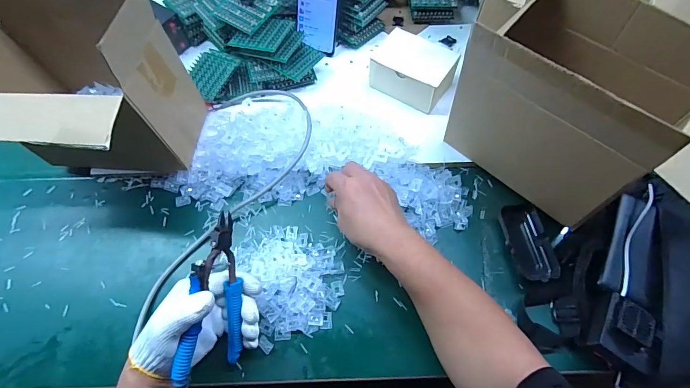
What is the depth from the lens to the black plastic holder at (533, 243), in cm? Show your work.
Edges: (512, 205), (544, 282)
Actual size across the line of sight ≈ 11.6 cm
Apparent size = √((544 − 512)² + (282 − 205)²) = 83 px
Focal length ≈ 360 px
Distance = focal length × actual size ÷ apparent size = 360 × 11.6 ÷ 83 = 50.3 cm
